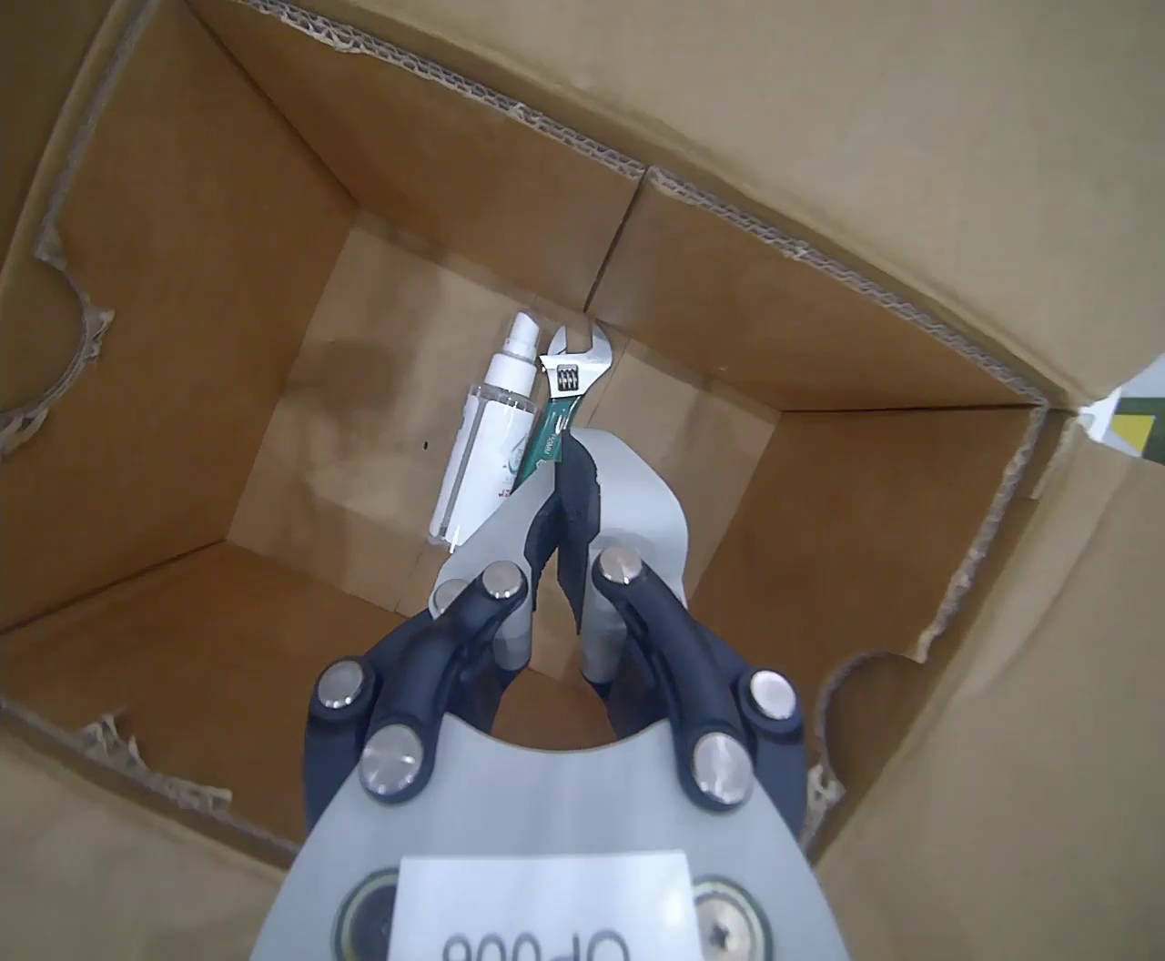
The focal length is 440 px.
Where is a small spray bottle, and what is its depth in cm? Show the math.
Location: (499, 411)
Edges: (461, 423), (526, 443)
Size in pixels = √((526 − 461)² + (443 − 423)²) = 68 px
Physical size ≈ 3.7 cm
Depth = focal length × physical size / size in pixels = 440 × 3.7 / 68 = 23.9 cm
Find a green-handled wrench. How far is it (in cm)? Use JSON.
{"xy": [572, 375], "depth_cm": 25.8}
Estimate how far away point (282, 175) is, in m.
0.18
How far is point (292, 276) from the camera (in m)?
0.22
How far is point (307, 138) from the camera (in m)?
0.18
